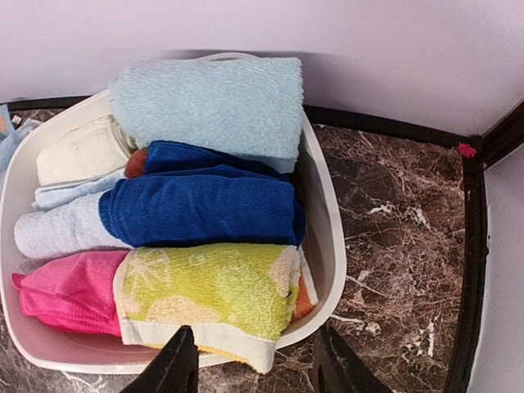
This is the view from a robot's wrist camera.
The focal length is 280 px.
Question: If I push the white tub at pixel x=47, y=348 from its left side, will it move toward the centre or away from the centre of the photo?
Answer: Toward the centre.

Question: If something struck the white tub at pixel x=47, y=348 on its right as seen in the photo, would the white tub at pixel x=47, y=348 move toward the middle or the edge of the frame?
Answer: The edge.

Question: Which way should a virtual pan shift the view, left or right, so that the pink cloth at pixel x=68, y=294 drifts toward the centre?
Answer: Left.

